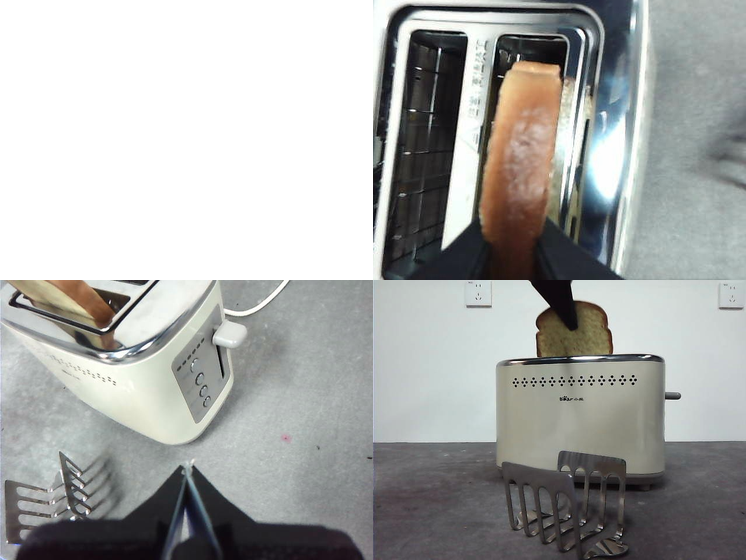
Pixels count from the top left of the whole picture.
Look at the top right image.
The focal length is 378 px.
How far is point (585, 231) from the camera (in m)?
0.175
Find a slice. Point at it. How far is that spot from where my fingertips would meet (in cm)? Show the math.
Where the fingertips would meet: pixel (514, 225), depth ≈ 12.3 cm
Slice: pixel (518, 142), depth ≈ 9.3 cm
Forward = object depth - fingertip depth = 9.3 - 12.3 = -3.0 cm
Right of the fingertips ≈ 0.1 cm
Down from the fingertips ≈ -2.8 cm
Distance = sqrt(forward^2 + right^2 + down^2) = sqrt((-3.0)^2 + 0.1^2 + (-2.8)^2) = 4.1 cm
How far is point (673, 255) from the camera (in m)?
0.328
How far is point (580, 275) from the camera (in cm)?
8.1
